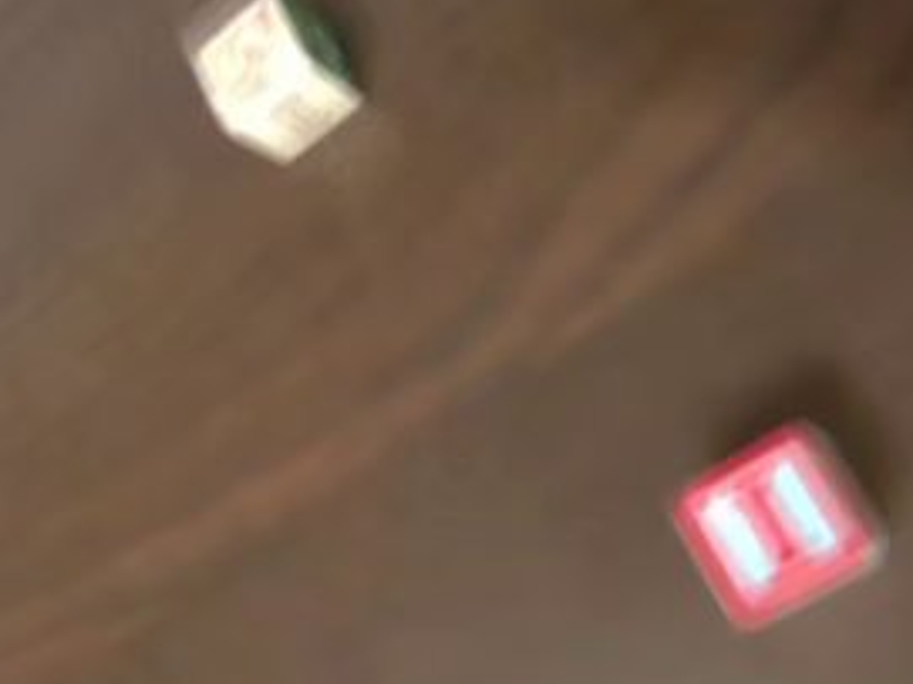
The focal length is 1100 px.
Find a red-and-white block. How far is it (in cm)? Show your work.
Pixel: (776, 517)
Endpoints: (738, 456), (820, 599)
Size in the image = √((820 − 738)² + (599 − 456)²) = 165 px
Actual size ≈ 3.2 cm
Distance = focal length × actual size ÷ size in the image = 1100 × 3.2 ÷ 165 = 21.3 cm
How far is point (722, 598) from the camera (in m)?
0.252
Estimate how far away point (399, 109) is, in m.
0.296
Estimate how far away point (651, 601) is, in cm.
26.0
